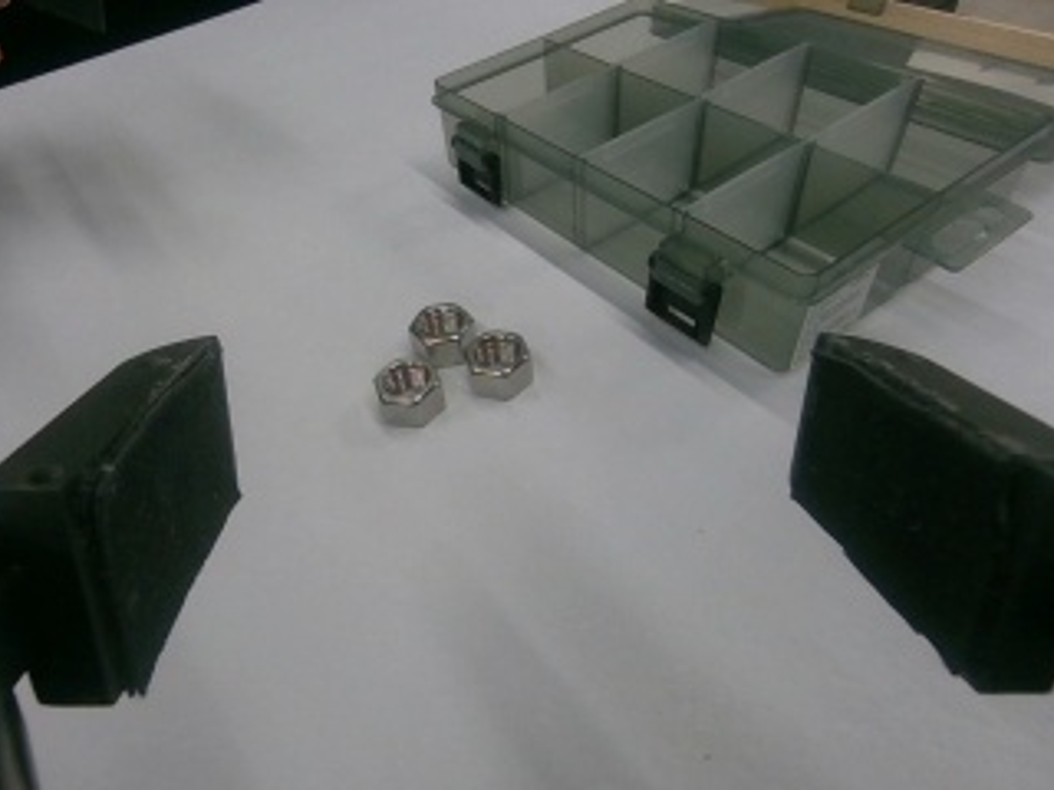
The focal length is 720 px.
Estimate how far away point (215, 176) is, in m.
0.369
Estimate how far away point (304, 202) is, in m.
0.339
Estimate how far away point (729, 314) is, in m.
0.231
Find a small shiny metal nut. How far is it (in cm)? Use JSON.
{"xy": [443, 327], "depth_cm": 26.1}
